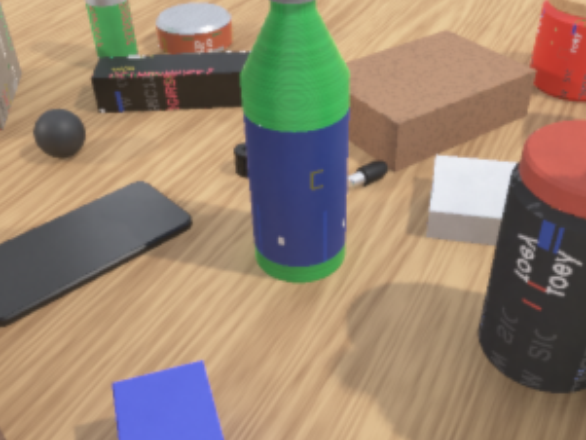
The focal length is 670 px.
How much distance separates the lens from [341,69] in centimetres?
39.2

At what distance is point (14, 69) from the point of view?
0.710 m

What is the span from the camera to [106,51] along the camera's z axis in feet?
2.352

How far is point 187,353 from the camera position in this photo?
419 mm

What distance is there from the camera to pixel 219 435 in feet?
1.047

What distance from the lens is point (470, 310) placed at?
440 mm

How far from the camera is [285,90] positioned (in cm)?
37.9

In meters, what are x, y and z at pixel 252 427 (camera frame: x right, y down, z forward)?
(-0.023, 0.116, 0.374)

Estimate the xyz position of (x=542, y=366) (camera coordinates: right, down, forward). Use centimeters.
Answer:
(13.8, 8.2, 36.9)

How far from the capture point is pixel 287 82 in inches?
14.88

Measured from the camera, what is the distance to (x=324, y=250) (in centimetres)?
45.3
